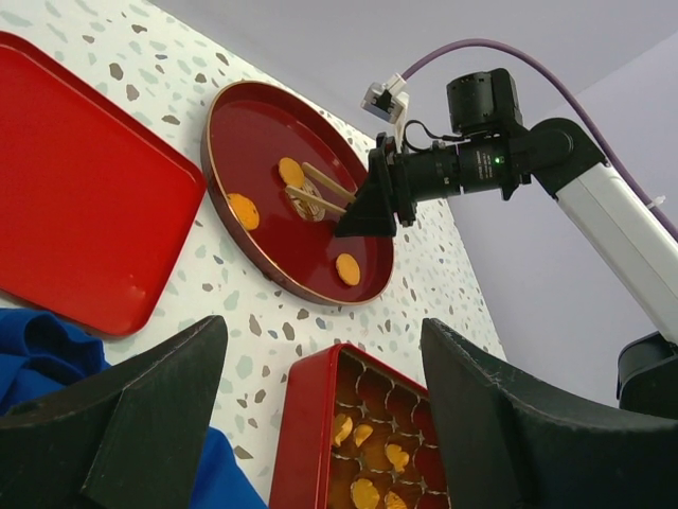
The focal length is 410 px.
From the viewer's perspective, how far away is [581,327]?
777 mm

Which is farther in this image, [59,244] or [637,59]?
[637,59]

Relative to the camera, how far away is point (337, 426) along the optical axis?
34.1 cm

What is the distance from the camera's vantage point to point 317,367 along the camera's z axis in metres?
0.35

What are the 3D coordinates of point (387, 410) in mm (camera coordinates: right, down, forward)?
(40, 148, 400)

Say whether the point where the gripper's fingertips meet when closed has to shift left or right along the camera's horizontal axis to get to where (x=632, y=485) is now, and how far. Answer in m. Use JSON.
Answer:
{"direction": "right", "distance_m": 0.042}

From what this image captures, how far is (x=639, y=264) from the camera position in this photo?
377mm

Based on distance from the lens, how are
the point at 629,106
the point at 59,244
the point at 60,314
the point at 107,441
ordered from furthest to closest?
the point at 629,106, the point at 59,244, the point at 60,314, the point at 107,441

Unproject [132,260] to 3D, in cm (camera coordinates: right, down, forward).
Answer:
(-16.1, 0.2, 31.1)

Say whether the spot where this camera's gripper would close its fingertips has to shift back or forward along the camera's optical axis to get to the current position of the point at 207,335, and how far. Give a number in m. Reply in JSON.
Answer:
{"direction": "back", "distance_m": 0.023}

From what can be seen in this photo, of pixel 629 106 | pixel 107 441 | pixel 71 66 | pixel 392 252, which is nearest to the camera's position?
pixel 107 441

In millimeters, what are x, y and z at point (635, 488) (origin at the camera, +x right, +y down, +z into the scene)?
(33, 27, 47)

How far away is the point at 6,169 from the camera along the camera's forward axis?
270mm

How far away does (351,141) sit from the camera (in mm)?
700

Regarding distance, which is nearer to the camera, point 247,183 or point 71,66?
point 71,66

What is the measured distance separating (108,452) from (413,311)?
55.7 cm

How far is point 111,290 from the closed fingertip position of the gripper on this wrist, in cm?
21.1

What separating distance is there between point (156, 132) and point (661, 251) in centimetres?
47.6

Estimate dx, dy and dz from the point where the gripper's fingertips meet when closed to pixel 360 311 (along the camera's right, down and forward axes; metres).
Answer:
(0.026, 0.041, 0.359)

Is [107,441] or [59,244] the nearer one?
[107,441]

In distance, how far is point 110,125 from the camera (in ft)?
1.13

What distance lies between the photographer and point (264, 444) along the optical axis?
329mm

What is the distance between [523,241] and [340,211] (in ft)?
1.74

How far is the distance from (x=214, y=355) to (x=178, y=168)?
0.974ft

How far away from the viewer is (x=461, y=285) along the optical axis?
31.15 inches

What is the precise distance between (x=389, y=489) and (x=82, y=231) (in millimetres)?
323

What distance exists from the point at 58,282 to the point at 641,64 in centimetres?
99.7
